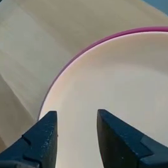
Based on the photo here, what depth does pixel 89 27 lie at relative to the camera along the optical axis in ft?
0.873

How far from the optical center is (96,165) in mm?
188

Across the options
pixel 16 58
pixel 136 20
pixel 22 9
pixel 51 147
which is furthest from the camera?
pixel 22 9

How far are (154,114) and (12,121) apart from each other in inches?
12.33

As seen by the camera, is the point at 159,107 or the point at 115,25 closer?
the point at 159,107

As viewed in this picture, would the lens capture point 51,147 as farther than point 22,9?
No

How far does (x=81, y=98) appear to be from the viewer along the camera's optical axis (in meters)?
0.210

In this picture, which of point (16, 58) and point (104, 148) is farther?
point (16, 58)

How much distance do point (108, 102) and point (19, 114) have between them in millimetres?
268

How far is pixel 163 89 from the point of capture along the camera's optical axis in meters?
0.191

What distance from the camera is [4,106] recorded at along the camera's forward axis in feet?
1.412

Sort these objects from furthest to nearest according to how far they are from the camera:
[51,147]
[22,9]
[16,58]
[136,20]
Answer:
[22,9], [16,58], [136,20], [51,147]

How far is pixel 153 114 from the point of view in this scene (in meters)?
0.188

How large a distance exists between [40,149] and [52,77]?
19.5 cm

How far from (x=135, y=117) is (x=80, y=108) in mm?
53

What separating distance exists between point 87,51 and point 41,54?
89 millimetres

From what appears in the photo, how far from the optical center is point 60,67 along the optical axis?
0.257m

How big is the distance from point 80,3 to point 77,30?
0.042 meters

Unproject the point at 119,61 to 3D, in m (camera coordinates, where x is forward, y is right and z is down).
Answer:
(0.209, 0.034, -0.022)

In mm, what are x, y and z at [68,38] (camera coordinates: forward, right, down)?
(269, -22, -61)

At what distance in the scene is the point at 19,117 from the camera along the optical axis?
1.355 ft

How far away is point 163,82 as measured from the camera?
0.193 m

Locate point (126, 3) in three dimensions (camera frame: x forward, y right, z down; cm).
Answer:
(26.4, 5.2, -10.0)
